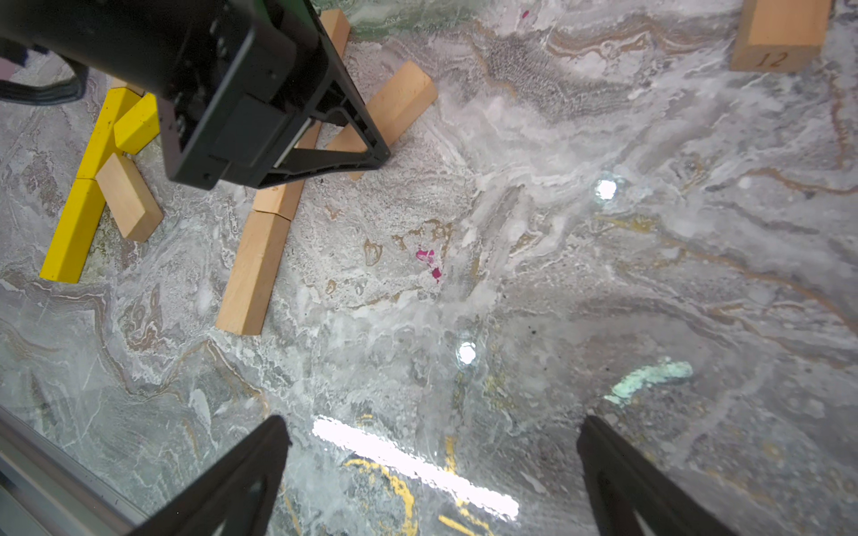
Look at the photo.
To aim the TCP right at the yellow slant at (x=135, y=129), is that up or down in the image?
(A) down (B) up

(B) up

Are my fingertips within 20 cm of the slanted wood block at (x=242, y=307)?
(A) Yes (B) No

(A) Yes

sideways move needed to align with the yellow slant at (x=135, y=129)?
(A) 27.1 cm left (B) 27.1 cm right

(A) 27.1 cm left

How far must the end effector move forward until its tips are level with the yellow slant at (x=135, y=129)?
(A) 12.5 cm (B) 23.2 cm (C) 43.1 cm

(B) 23.2 cm

